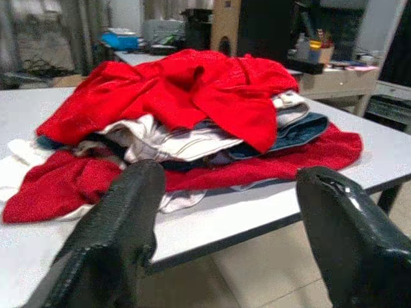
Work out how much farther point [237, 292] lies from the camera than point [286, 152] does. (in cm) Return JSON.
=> {"value_cm": 59.0}
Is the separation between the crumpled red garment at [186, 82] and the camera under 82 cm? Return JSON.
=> {"value": true}
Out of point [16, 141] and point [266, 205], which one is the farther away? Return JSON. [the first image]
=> {"value": "point [16, 141]"}
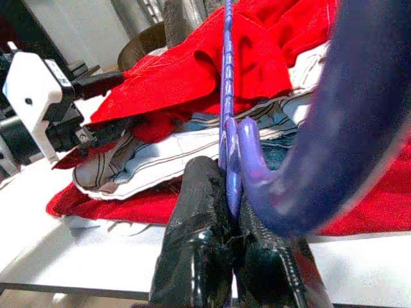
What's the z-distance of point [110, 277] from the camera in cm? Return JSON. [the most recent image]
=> {"value_cm": 25.1}
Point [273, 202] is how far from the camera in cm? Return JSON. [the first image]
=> {"value_cm": 30.6}
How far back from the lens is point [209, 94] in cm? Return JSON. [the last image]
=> {"value_cm": 25.4}
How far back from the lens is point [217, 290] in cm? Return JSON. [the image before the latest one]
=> {"value_cm": 97.0}
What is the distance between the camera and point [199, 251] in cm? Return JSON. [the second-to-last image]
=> {"value_cm": 24.7}
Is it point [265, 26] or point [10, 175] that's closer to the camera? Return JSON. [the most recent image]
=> {"value": "point [10, 175]"}
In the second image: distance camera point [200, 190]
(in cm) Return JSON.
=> {"value_cm": 6.8}
